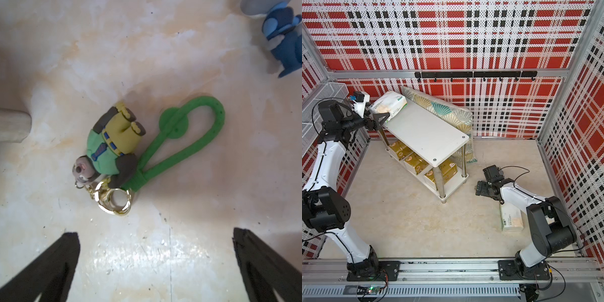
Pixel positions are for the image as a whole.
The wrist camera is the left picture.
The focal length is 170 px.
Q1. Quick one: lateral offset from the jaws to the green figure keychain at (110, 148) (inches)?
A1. 1.3 in to the left.

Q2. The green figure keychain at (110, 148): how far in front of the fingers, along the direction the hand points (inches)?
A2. 1.7 in ahead.

